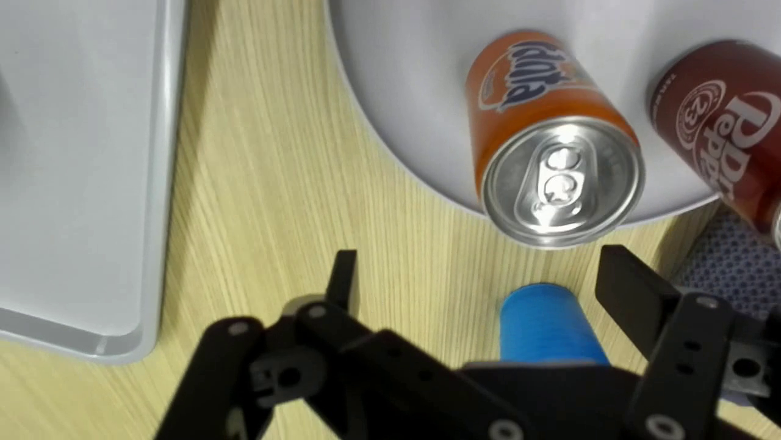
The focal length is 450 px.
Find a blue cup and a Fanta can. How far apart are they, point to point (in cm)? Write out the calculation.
Blue cup: pixel (549, 323), depth ~ 28.3 cm
Fanta can: pixel (525, 85), depth ~ 16.4 cm
Difference across the image ~ 12.7 cm
Depth difference = 28.3 - 16.4 = 11.9 cm
Distance = sqrt(difference across the image**2 + depth difference**2) = sqrt(12.7**2 + 11.9**2) = 17.4 cm
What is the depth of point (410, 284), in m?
0.328
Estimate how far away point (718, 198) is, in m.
0.269
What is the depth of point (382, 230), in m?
0.301
